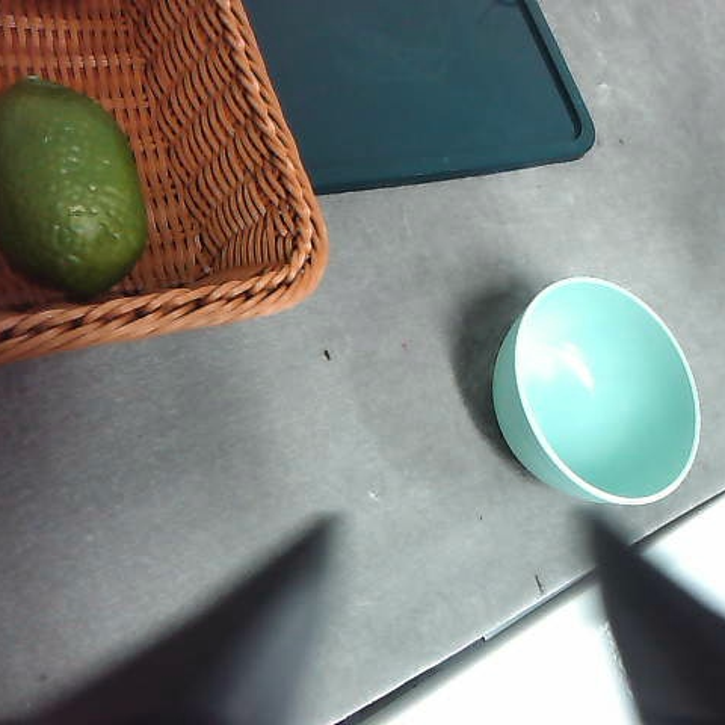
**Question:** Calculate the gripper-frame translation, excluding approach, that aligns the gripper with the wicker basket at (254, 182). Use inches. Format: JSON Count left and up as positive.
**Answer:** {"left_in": 3.6, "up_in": 1.6}

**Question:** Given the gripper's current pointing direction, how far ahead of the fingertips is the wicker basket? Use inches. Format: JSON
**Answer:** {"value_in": 7.9}

